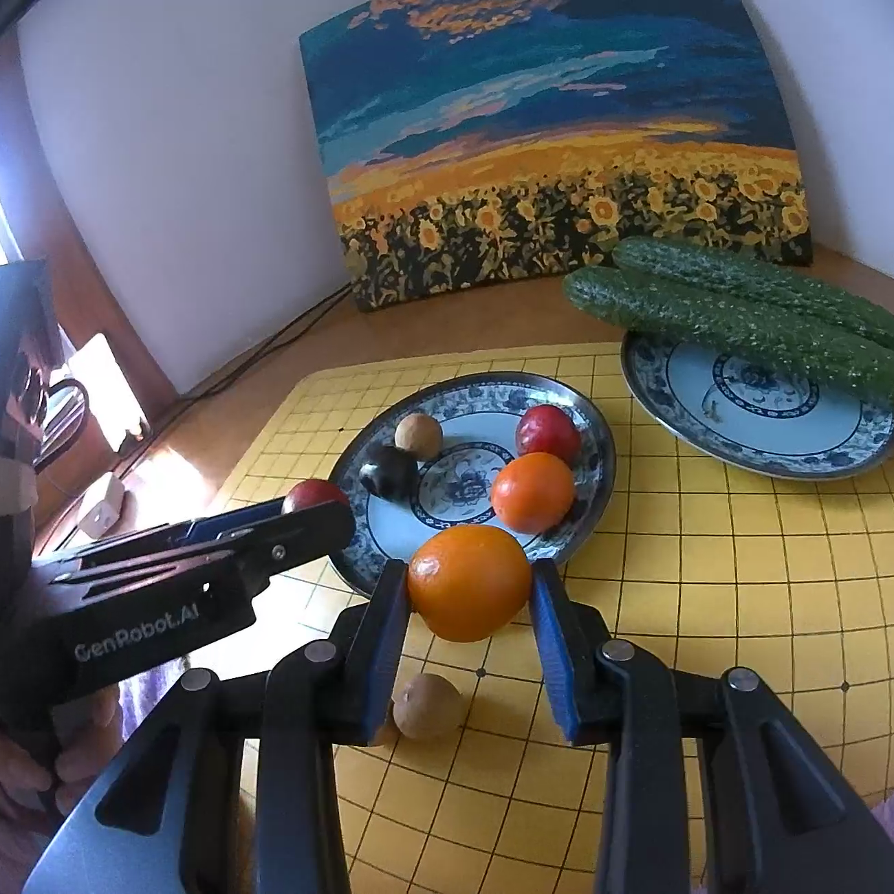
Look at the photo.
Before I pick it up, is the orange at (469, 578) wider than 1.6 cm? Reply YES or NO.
YES
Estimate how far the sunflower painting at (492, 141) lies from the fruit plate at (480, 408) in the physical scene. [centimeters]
28.1 cm
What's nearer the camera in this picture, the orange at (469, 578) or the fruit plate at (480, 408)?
the orange
